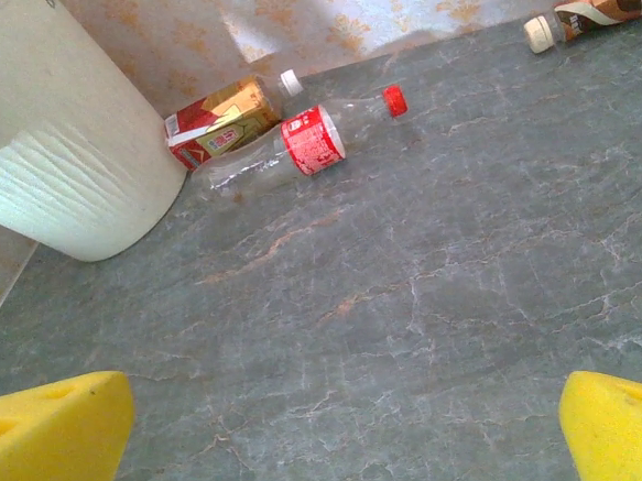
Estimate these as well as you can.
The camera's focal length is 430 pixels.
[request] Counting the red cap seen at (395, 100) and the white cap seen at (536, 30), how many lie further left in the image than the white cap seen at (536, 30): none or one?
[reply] One.
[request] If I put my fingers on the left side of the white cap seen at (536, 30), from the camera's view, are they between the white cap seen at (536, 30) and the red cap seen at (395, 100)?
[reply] Yes.
